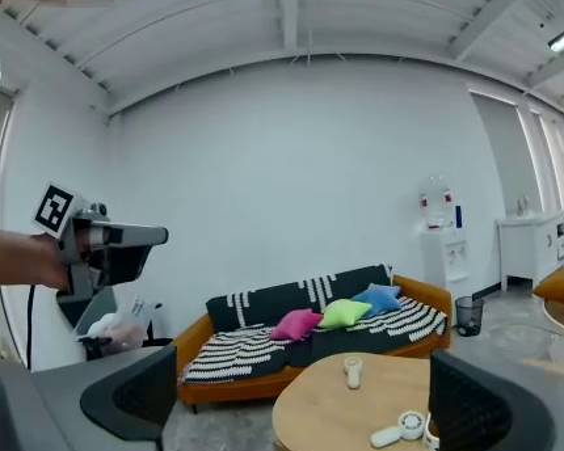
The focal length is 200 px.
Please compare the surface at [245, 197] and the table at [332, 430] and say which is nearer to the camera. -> table at [332, 430]
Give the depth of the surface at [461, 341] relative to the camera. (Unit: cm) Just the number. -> 97.7
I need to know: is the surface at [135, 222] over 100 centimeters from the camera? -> Yes
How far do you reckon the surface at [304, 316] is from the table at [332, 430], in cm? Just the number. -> 76.9
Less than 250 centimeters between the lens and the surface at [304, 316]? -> Yes
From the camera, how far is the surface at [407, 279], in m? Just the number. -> 1.269
